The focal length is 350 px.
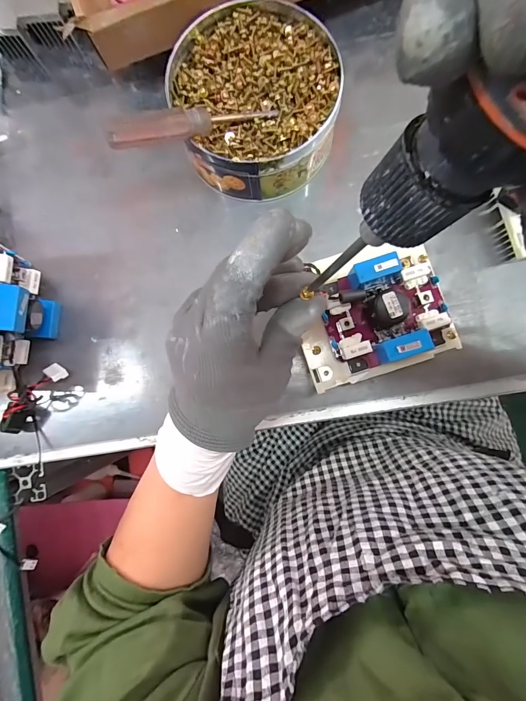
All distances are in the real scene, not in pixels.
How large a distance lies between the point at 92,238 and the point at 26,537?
2.313 feet

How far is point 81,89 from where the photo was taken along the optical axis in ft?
1.18

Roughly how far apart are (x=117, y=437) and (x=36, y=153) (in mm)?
301

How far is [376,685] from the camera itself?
0.494 feet

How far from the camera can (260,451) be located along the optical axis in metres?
0.48

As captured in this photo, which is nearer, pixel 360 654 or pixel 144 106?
pixel 360 654

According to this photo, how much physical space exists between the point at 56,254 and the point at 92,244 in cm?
3.8

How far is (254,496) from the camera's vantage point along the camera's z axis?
466mm

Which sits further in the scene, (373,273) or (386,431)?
(386,431)

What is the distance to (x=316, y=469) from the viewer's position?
335 mm

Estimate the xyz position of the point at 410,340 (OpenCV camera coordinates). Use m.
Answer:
(0.112, -0.007, 0.264)

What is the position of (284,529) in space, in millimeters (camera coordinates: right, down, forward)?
(16, 132, 257)

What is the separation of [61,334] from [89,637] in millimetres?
253

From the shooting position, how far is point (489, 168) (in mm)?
81

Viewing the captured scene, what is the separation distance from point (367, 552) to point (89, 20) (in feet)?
1.41

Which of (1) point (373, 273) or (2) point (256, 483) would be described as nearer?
(1) point (373, 273)

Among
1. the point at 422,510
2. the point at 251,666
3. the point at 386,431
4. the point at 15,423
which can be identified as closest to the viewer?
the point at 251,666

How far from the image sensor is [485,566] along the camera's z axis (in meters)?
0.17

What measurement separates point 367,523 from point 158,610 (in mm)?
159

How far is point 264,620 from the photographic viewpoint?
199mm

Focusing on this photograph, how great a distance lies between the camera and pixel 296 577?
8.35 inches

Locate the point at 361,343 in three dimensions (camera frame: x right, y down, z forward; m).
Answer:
(0.080, -0.006, 0.285)

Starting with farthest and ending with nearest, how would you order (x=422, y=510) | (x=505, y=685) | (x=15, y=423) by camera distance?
(x=15, y=423), (x=422, y=510), (x=505, y=685)
